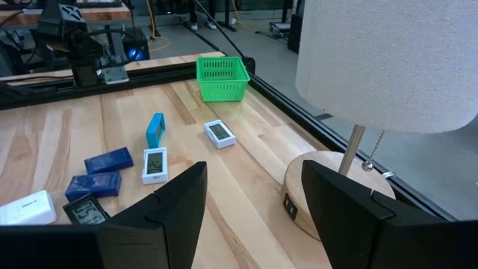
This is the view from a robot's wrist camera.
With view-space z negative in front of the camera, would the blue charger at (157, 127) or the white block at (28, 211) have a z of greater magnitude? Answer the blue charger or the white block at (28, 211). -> the blue charger
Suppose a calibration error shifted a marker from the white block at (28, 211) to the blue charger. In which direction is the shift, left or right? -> right
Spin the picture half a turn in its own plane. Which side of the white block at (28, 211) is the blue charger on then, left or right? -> left
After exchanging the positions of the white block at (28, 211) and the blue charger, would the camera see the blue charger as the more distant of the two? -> no
